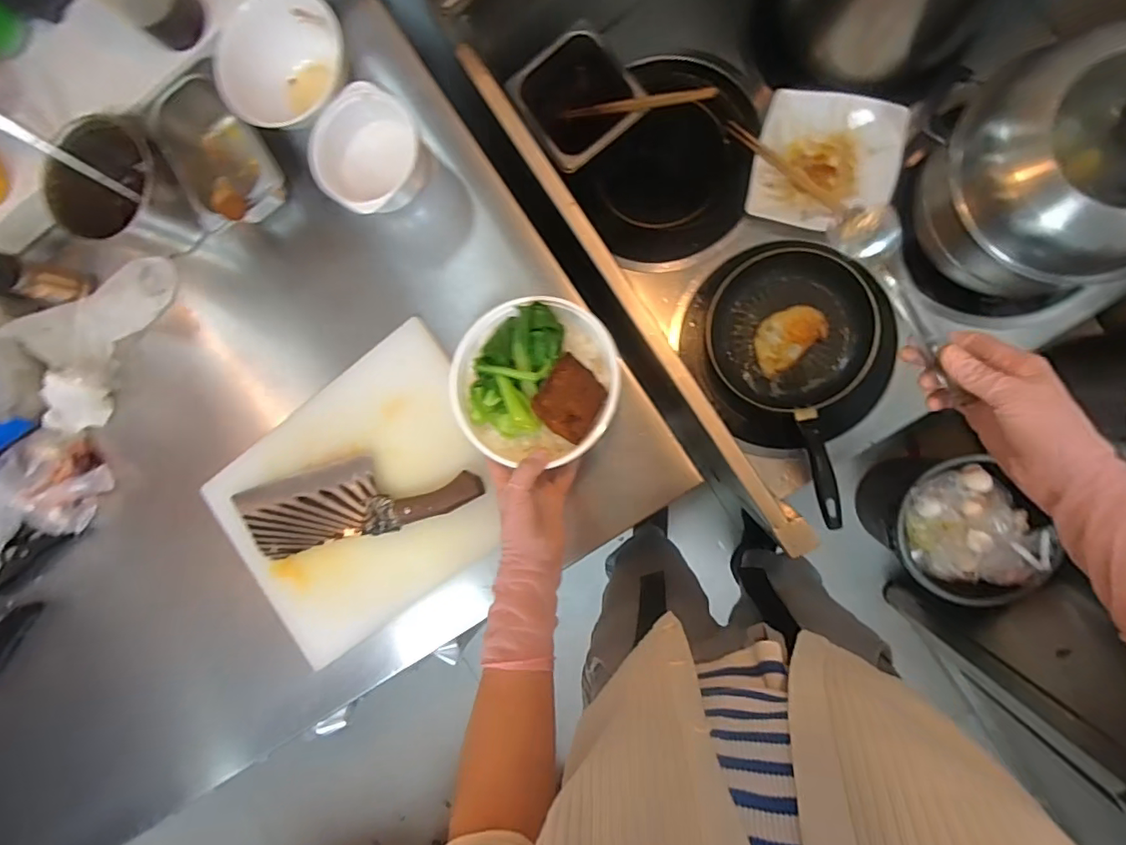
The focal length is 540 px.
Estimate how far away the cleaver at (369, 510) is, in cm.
60.7
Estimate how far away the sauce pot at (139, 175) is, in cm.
64.6
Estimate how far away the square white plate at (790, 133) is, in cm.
81.9
